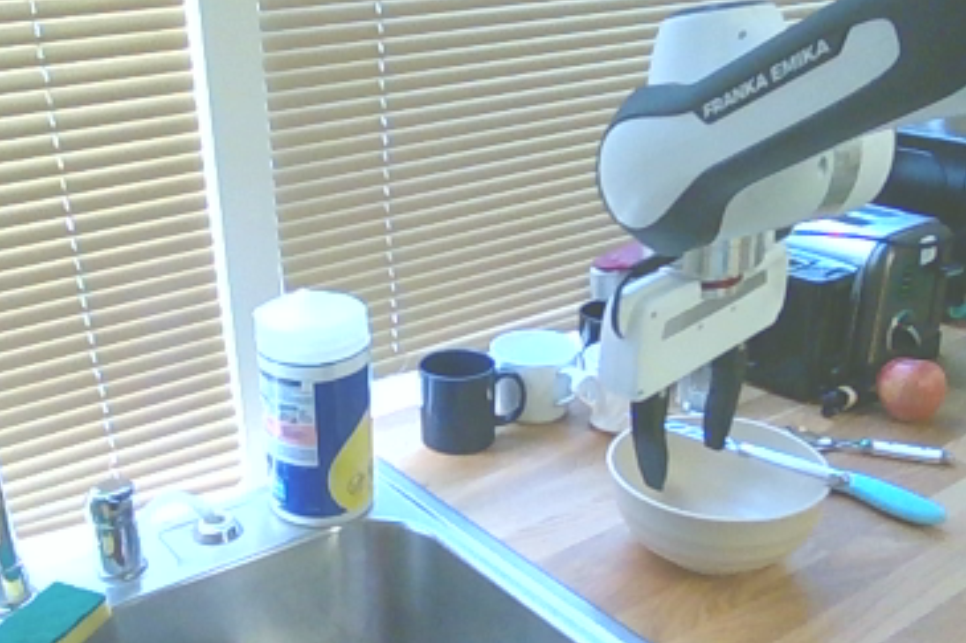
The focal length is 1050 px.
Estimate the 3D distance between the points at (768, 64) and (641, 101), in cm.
9.3
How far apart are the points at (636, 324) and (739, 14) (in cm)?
20.4
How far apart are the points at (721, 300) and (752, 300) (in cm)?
4.2
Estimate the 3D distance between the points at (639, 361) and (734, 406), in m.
0.17
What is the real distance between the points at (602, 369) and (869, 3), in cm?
32.2
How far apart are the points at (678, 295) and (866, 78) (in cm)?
26.9
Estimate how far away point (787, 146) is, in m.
0.51
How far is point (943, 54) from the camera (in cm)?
43.9
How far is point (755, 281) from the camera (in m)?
0.80
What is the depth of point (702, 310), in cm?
75.9
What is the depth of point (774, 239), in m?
0.76
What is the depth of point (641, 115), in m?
0.59
